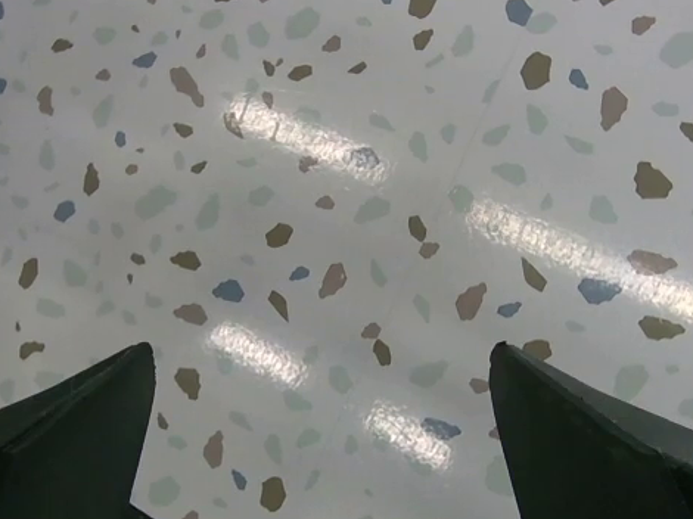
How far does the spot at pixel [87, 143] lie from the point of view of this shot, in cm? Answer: Around 35 cm.
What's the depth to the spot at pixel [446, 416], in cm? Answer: The spot at pixel [446, 416] sits about 29 cm away.
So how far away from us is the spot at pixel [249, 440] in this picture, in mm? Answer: About 311 mm.
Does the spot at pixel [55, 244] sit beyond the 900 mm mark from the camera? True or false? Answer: False
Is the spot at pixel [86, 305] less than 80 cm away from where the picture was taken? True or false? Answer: True
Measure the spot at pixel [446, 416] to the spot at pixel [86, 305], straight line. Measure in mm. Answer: approx 219 mm
